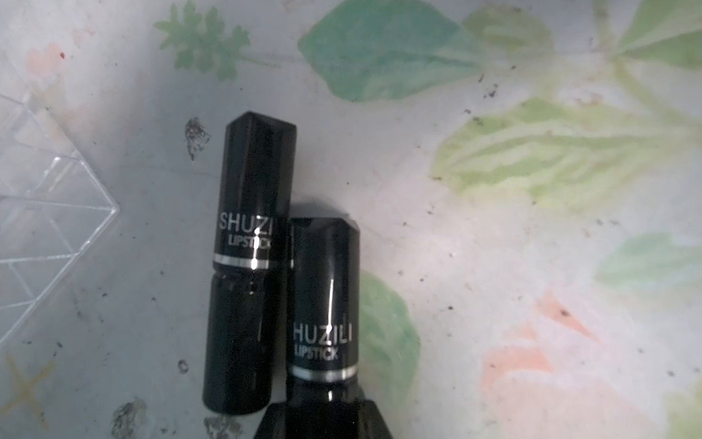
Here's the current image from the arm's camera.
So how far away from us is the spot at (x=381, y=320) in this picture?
9.6 centimetres
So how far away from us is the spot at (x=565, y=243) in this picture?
9.2 centimetres
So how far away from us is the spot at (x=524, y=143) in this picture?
9.4 centimetres
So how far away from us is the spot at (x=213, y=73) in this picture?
10.2 centimetres
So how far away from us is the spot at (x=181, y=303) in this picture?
10.2 centimetres
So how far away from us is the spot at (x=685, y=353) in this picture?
8.9 centimetres
